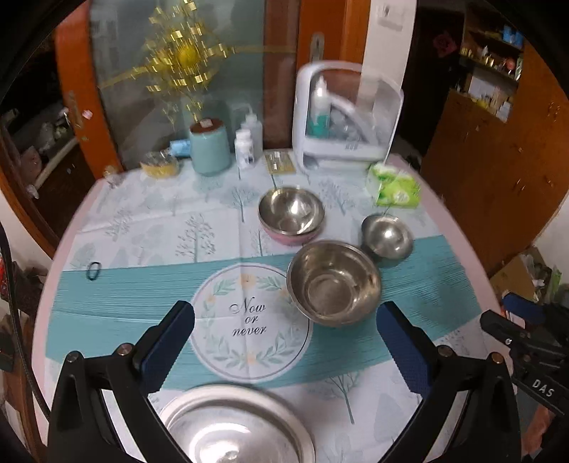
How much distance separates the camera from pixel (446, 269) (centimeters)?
~38.9 cm.

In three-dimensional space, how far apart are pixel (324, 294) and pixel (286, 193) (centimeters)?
~19.9 cm.

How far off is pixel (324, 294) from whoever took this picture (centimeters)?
~35.4 cm.

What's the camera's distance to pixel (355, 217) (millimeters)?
~471 mm.

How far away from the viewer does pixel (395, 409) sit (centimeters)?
~22.8 cm.

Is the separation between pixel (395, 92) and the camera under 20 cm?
No.

